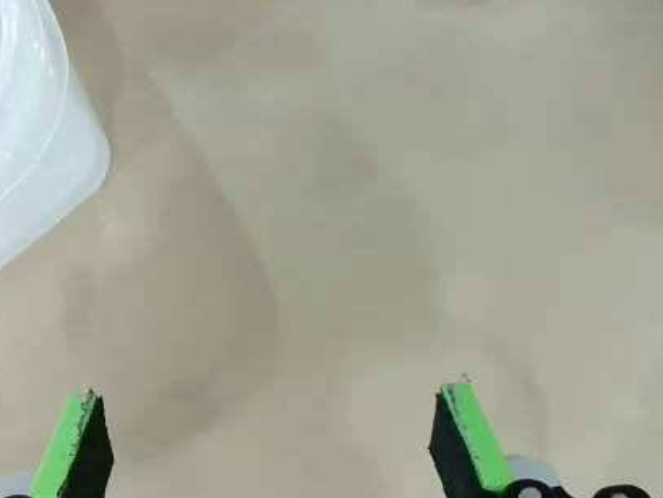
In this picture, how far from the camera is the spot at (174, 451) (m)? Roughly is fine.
0.23 m.
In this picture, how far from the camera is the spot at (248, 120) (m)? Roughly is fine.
0.24 m.
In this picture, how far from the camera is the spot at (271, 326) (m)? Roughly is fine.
0.23 m.
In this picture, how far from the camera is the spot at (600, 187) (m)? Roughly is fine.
0.24 m.
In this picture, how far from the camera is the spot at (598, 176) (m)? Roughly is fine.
0.24 m.
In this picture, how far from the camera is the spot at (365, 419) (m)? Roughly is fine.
0.23 m.
